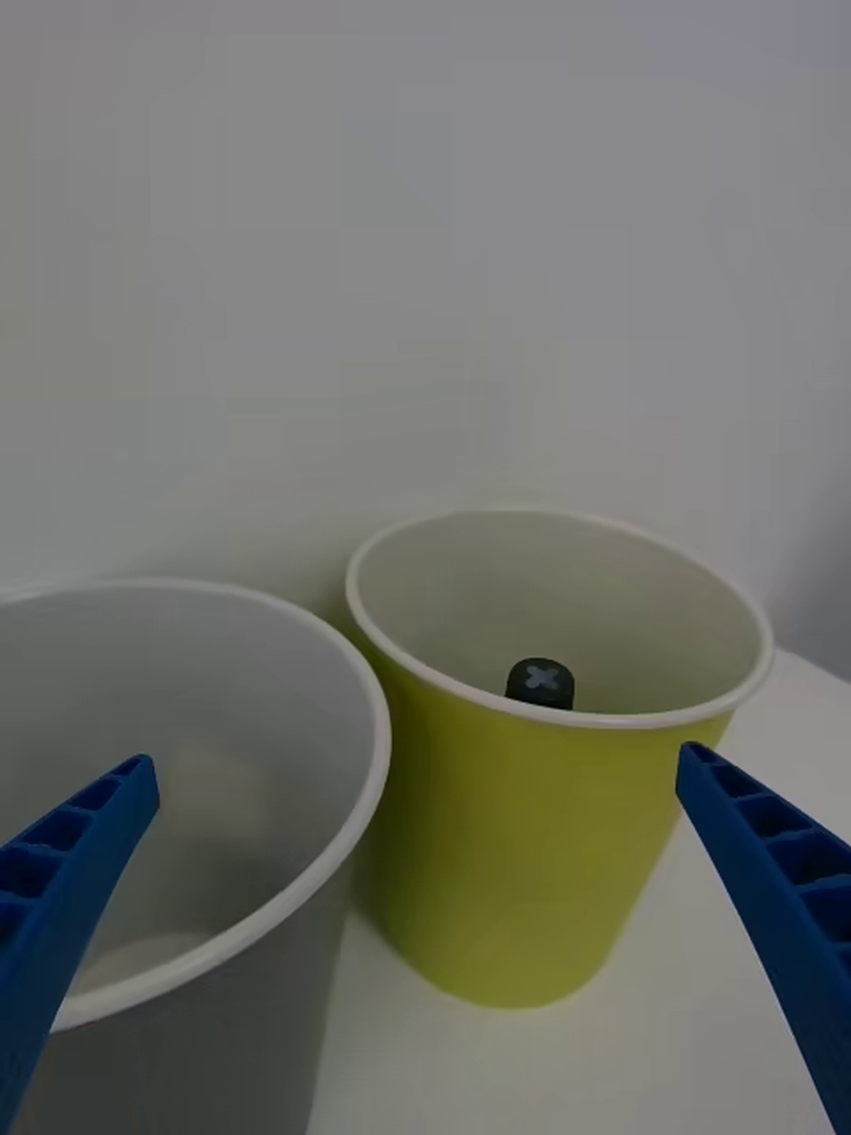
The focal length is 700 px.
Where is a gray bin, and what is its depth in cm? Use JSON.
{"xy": [178, 836], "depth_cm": 35.4}
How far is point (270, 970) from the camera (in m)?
0.20
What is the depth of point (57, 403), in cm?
28.0
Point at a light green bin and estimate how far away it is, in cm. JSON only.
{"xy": [532, 887], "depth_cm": 32.5}
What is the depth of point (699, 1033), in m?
0.38
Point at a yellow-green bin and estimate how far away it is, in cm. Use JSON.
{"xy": [532, 852], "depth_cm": 31.1}
